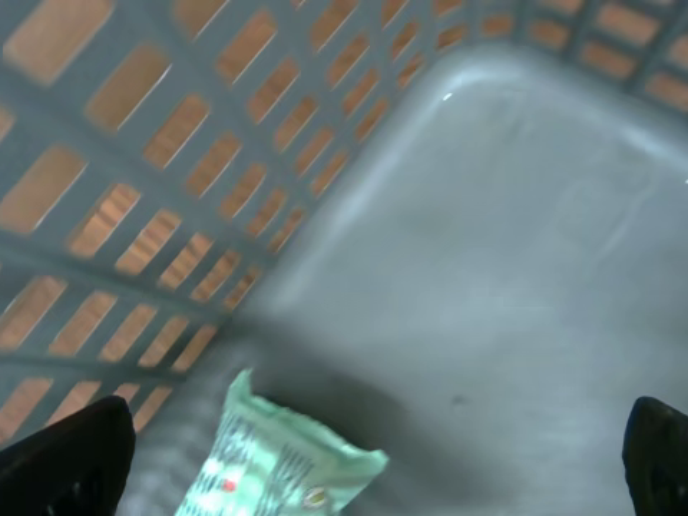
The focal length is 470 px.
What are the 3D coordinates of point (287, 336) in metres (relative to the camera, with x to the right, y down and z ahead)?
(-0.030, 0.042, 0.253)

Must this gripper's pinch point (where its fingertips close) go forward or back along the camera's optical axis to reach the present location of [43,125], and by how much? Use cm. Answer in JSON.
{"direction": "forward", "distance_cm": 2.7}

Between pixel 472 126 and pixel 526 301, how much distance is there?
0.098 m

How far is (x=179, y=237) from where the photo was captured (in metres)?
0.185

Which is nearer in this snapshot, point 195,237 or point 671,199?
point 195,237

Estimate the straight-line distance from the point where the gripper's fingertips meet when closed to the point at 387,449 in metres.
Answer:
0.149

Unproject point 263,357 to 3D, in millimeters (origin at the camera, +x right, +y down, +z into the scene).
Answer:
(-43, 54, 254)

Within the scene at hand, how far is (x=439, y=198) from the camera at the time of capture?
250mm

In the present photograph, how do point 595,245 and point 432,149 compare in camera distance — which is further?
point 432,149

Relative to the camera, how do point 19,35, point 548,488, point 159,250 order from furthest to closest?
point 548,488 → point 159,250 → point 19,35

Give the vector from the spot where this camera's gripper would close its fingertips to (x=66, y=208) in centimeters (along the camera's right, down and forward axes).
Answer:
(-8.6, -4.9, 4.5)

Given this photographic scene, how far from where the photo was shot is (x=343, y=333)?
0.248 metres

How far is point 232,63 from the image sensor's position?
155mm

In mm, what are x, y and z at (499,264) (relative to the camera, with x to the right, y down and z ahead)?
(81, 3, 237)

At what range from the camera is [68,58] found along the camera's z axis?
117mm

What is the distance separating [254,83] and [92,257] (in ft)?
0.265

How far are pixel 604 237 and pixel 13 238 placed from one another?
24.1 centimetres

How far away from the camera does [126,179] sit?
151mm

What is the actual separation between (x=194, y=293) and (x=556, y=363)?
17.5 centimetres

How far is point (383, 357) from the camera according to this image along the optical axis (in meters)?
0.240

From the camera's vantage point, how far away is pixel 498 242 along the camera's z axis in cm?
23.9

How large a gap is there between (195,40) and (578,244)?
19.5 centimetres

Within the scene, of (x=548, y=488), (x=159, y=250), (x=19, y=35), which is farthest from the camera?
(x=548, y=488)

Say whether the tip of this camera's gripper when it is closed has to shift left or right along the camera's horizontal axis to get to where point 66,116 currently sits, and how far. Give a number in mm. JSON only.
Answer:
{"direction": "left", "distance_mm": 77}

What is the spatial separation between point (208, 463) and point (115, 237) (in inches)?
4.64

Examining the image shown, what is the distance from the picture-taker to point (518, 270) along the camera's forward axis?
0.235 meters

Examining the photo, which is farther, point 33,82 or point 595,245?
point 595,245
